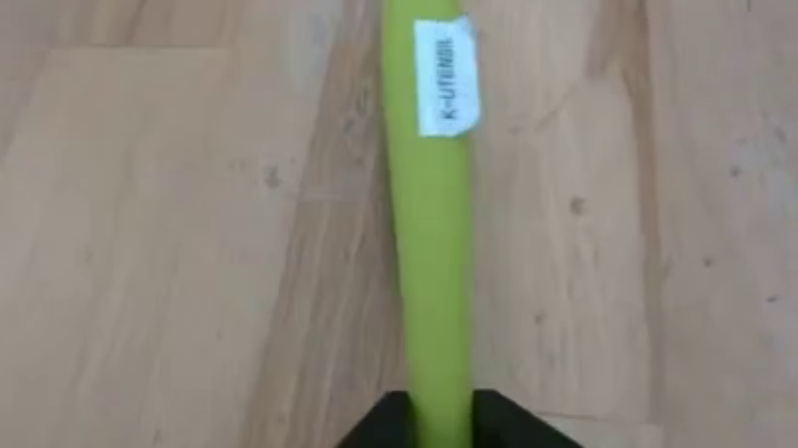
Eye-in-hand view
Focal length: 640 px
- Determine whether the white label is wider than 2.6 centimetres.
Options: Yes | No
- No
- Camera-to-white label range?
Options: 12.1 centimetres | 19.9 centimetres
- 12.1 centimetres
